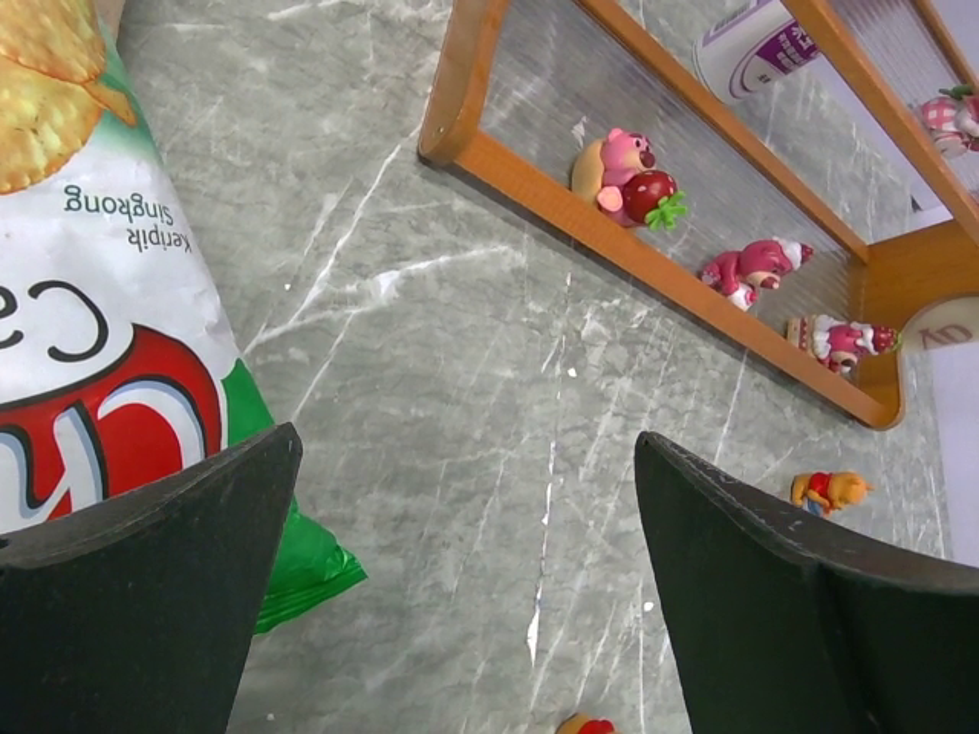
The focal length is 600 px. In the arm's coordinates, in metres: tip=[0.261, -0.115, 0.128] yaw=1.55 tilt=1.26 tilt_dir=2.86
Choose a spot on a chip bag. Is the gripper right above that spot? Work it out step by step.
Chip bag: at (127, 386)
Spot straight below the gripper: (291, 477)
Gap right in the picture ~ -0.069 m
Gap up in the picture ~ 0.010 m
Picture right, in the arm's axes = (cos(yaw), sin(yaw)) = (cos(1.55), sin(1.55)) = (0.021, 1.000)
Picture up, in the arm's axes = (-sin(yaw), cos(yaw)) = (-1.000, 0.021)
Move = gap right * picture right + gap up * picture up = -0.069 * (0.021, 1.000) + 0.010 * (-1.000, 0.021) = (-0.011, -0.069) m
Target = tip + move = (0.261, -0.115) + (-0.011, -0.069) = (0.250, -0.184) m
Length of the move = sqrt((-0.011)**2 + (-0.069)**2) = 0.070 m
Lined up (within 0.02 m)? 0.070 >= 0.02, so no
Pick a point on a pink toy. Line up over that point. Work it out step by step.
Pink toy: at (736, 274)
Spot straight below the gripper: (291, 477)
Gap right in the picture ~ 0.289 m
Gap up in the picture ~ 0.159 m
Picture right, in the arm's axes = (cos(yaw), sin(yaw)) = (cos(1.55), sin(1.55)) = (0.021, 1.000)
Picture up, in the arm's axes = (-sin(yaw), cos(yaw)) = (-1.000, 0.021)
Move = gap right * picture right + gap up * picture up = 0.289 * (0.021, 1.000) + 0.159 * (-1.000, 0.021) = (-0.153, 0.292) m
Target = tip + move = (0.261, -0.115) + (-0.153, 0.292) = (0.108, 0.177) m
Length of the move = sqrt((-0.153)**2 + 0.292**2) = 0.330 m
Already lined up (within 0.02 m)? 0.330 >= 0.02, so no
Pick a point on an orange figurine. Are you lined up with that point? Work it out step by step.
Orange figurine: at (820, 493)
Spot straight below the gripper: (291, 477)
Gap right in the picture ~ 0.391 m
Gap up in the picture ~ 0.013 m (as if seen from straight overhead; perspective puts the point's pixel below the landing spot)
Picture right, in the arm's axes = (cos(yaw), sin(yaw)) = (cos(1.55), sin(1.55)) = (0.021, 1.000)
Picture up, in the arm's axes = (-sin(yaw), cos(yaw)) = (-1.000, 0.021)
Move = gap right * picture right + gap up * picture up = 0.391 * (0.021, 1.000) + 0.013 * (-1.000, 0.021) = (-0.005, 0.391) m
Target = tip + move = (0.261, -0.115) + (-0.005, 0.391) = (0.256, 0.276) m
Length of the move = sqrt((-0.005)**2 + 0.391**2) = 0.391 m
Lined up (within 0.02 m)? 0.391 >= 0.02, so no
